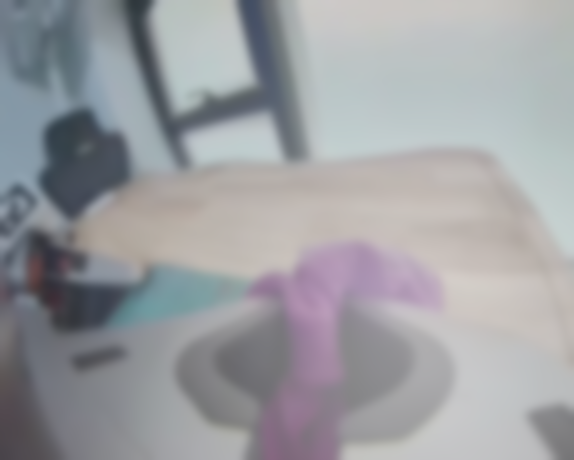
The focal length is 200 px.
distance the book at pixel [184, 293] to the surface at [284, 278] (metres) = 0.124
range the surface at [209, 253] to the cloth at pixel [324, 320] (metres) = 0.217
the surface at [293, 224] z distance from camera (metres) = 0.260
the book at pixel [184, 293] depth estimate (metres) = 0.176
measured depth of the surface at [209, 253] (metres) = 0.268
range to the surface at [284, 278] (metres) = 0.099
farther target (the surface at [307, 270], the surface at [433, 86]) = surface at [433, 86]
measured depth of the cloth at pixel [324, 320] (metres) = 0.087
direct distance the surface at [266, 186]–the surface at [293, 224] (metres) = 0.145
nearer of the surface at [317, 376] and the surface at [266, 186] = surface at [317, 376]
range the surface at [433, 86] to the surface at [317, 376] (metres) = 0.745
